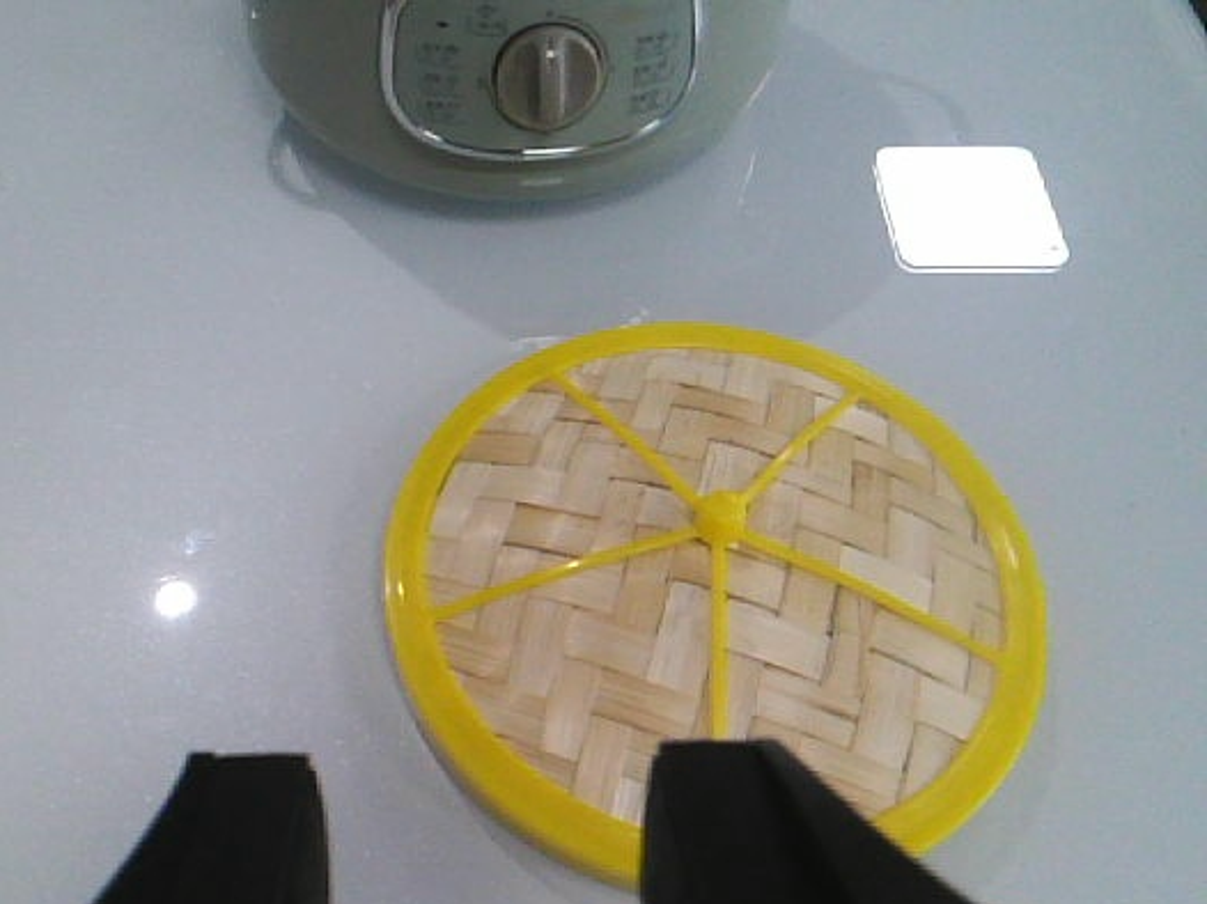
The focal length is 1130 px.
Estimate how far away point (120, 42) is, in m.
0.58
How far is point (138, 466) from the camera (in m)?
0.43
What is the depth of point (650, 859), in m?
0.11
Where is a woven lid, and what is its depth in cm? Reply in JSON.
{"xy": [673, 528], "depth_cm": 37.1}
